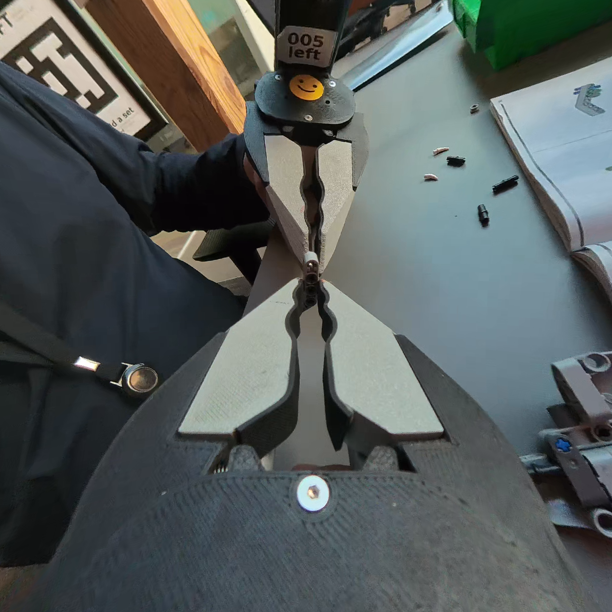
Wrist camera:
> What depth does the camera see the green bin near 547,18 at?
9.8 inches.
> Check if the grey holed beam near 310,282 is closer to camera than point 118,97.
Yep.
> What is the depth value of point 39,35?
21.2 inches.
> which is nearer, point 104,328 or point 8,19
Point 104,328.
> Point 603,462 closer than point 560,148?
Yep.
